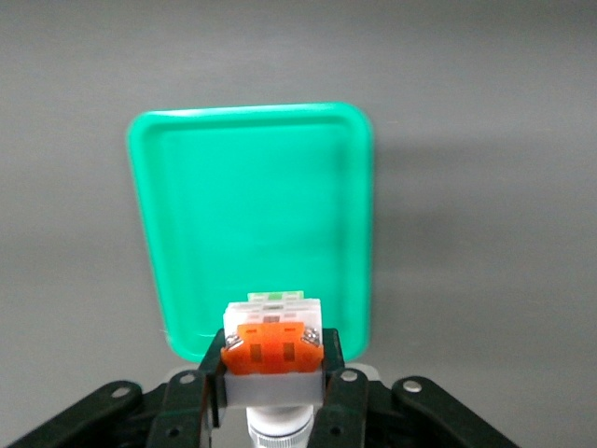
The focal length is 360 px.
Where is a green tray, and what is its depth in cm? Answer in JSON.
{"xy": [256, 196], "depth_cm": 43.8}
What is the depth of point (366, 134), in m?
0.381
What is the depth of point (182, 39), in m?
0.382
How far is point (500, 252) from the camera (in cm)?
45.2
